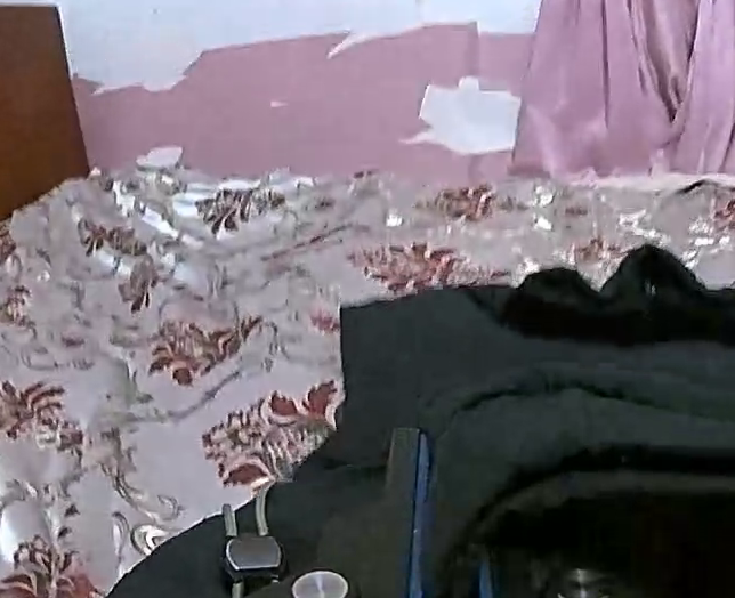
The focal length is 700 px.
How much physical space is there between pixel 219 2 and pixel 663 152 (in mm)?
1046

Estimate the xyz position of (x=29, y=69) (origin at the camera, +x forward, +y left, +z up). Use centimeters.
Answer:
(135.0, 75.2, 48.9)

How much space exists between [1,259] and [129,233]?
0.276 meters

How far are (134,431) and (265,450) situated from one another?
0.417ft

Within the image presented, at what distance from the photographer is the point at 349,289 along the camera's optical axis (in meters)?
0.754

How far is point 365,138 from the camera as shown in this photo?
153.8cm

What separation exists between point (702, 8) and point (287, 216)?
0.958 m

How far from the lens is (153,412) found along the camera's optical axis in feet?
1.917

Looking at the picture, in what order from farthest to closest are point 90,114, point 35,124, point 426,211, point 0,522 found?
point 90,114 → point 35,124 → point 426,211 → point 0,522

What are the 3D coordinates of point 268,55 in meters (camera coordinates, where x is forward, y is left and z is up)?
(1.503, 0.230, 0.544)

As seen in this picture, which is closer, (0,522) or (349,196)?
(0,522)

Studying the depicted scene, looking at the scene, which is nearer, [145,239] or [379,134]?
[145,239]

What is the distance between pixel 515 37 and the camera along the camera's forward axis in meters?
1.407

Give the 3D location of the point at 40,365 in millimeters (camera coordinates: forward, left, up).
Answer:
(764, 388, -80)

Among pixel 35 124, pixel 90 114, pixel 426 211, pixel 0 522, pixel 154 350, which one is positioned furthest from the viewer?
pixel 90 114

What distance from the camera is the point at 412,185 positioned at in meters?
1.297

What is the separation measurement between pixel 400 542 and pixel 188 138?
1.627m

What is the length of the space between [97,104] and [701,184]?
4.601ft

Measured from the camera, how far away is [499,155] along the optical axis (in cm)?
150.1

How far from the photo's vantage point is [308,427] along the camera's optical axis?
0.504 meters

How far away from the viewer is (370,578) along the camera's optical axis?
0.081 m

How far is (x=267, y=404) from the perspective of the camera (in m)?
0.530
